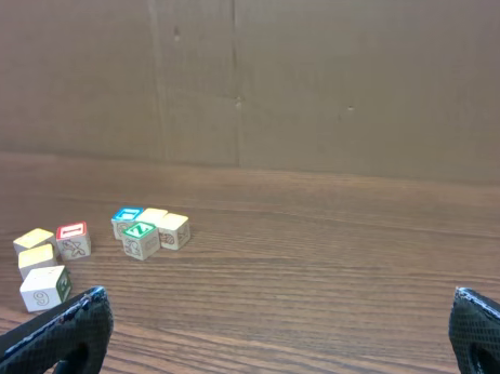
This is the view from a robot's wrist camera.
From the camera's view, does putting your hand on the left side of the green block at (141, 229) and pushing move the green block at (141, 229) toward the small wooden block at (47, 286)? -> no
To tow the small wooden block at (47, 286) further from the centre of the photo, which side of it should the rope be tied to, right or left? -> left
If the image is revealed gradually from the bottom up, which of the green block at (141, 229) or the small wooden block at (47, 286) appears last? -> the green block
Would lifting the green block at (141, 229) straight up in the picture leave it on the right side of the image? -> no
